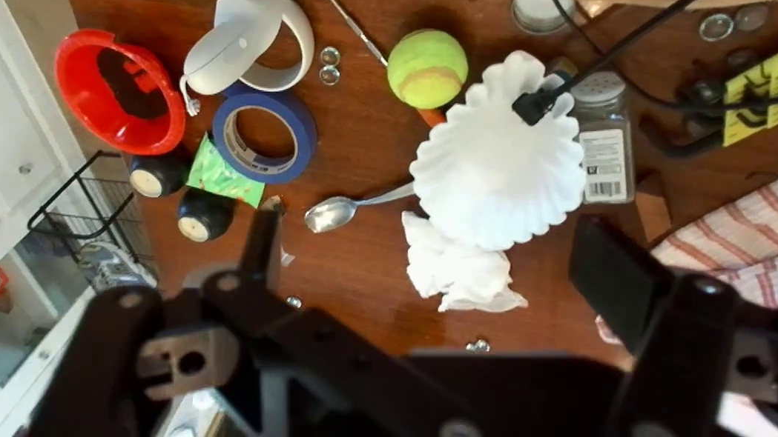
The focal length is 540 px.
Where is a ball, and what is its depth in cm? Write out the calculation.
Pixel: (429, 67)
Edges: (398, 98), (456, 40)
Size in pixels = sqrt((456 - 398)^2 + (98 - 40)^2) = 82 px
Real size: about 6.3 cm
Distance = focal length * real size / size in pixels = 540 * 6.3 / 82 = 41.5 cm
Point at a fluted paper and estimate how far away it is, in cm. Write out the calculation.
Pixel: (499, 158)
Edges: (444, 234), (570, 95)
Size in pixels = sqrt((570 - 444)^2 + (234 - 95)^2) = 188 px
Real size: about 16.2 cm
Distance = focal length * real size / size in pixels = 540 * 16.2 / 188 = 46.5 cm
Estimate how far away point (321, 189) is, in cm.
62.6
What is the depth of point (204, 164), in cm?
62.1
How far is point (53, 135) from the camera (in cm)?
174.0
